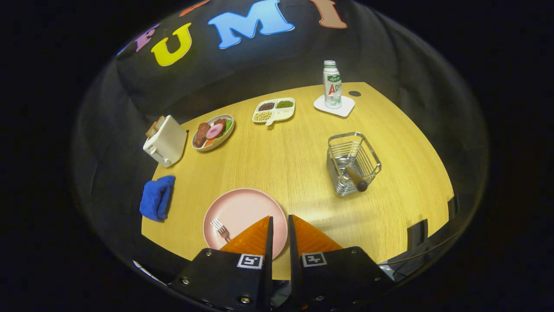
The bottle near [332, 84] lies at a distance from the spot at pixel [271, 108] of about 252 millimetres.
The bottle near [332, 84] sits 367 millimetres from the camera.
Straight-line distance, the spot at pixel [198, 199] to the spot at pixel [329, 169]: 359 millimetres.
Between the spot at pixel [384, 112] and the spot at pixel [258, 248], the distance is 569 millimetres.
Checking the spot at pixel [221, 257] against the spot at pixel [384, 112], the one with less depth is the spot at pixel [221, 257].
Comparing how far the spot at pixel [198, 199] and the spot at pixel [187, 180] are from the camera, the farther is the spot at pixel [187, 180].
